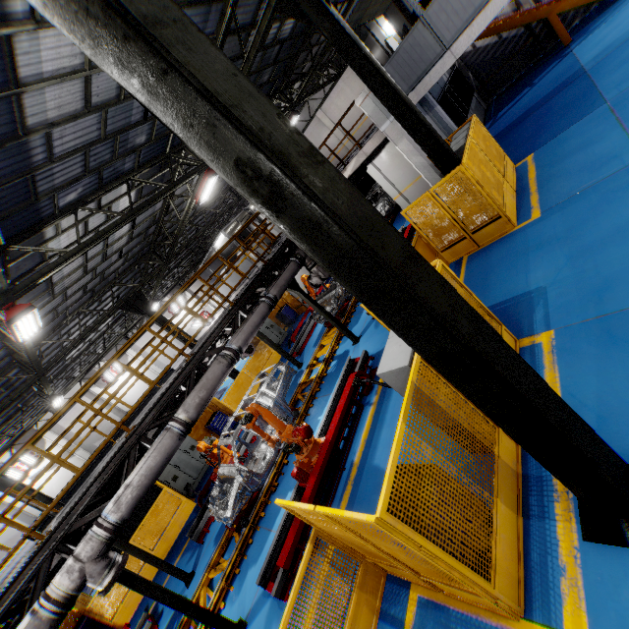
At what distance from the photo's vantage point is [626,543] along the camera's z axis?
10.2 feet

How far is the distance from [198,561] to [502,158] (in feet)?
52.4

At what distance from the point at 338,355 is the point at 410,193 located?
10140 millimetres

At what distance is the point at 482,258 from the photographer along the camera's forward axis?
27.9 feet

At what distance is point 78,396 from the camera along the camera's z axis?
6.35m

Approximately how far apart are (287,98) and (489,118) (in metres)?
10.8

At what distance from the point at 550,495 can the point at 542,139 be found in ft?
37.3

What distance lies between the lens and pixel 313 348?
1459 centimetres

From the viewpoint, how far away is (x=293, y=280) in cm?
1057

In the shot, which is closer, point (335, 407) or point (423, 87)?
point (335, 407)

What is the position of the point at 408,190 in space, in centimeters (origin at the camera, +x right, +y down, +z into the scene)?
(492, -652, 1650)

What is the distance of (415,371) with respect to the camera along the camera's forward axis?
3.82 m

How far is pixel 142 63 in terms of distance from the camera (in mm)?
1764

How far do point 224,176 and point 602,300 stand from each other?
6.02 metres

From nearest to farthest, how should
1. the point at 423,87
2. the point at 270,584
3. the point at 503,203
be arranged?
the point at 270,584
the point at 503,203
the point at 423,87

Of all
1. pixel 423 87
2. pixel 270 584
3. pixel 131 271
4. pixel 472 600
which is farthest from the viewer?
pixel 131 271

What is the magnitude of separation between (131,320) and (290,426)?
73.3 feet

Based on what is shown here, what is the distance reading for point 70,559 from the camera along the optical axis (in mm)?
5164

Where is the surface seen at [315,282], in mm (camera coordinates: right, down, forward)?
(52, -1135, 11172)

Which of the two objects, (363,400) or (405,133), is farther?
(405,133)

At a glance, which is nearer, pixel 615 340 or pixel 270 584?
pixel 615 340

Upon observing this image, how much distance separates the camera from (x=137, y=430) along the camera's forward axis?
6.66 meters

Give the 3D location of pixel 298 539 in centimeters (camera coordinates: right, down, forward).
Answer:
(-32, 437, 611)
